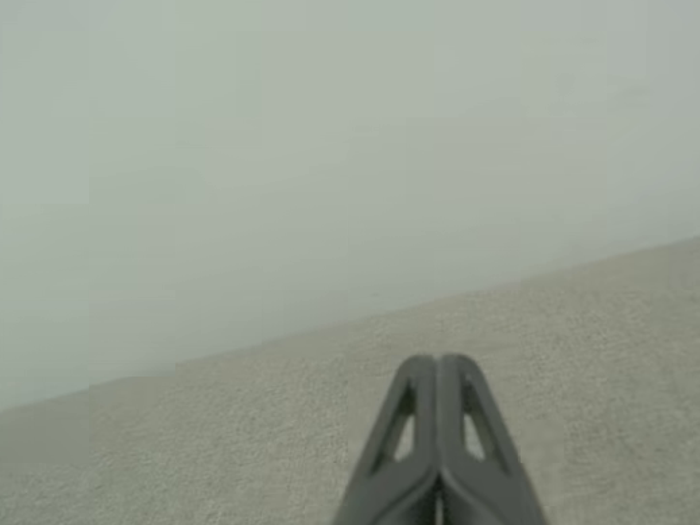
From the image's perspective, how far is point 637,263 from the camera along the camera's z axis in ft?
1.356

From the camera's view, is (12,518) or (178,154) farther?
(178,154)

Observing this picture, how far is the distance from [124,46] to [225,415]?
359 mm

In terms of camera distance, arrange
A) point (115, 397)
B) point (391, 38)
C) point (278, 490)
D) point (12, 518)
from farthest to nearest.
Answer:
1. point (391, 38)
2. point (115, 397)
3. point (12, 518)
4. point (278, 490)

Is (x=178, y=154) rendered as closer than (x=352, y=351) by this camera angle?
No

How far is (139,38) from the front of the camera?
60.3 cm

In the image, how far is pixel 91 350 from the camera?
0.727 meters

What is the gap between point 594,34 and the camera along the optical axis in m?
0.541

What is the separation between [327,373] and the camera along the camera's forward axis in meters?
0.410

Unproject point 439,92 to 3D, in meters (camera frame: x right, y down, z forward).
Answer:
(0.077, -0.144, 0.578)

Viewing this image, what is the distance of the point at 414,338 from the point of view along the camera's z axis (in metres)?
0.414

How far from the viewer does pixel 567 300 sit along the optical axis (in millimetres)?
396

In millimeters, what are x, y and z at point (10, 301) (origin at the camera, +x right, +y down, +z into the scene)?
(-349, 43, 722)

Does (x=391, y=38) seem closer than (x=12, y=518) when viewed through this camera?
No

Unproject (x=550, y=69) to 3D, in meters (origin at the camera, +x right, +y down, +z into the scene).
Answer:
(0.169, -0.161, 0.557)

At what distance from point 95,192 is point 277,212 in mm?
173

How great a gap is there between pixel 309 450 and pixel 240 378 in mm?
128

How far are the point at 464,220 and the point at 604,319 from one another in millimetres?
266

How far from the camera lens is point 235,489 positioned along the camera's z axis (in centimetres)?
32.5

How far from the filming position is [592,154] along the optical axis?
576 millimetres

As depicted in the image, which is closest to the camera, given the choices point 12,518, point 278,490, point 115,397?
point 278,490

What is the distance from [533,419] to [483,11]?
37.5 cm

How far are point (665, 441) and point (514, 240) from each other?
1.228 ft
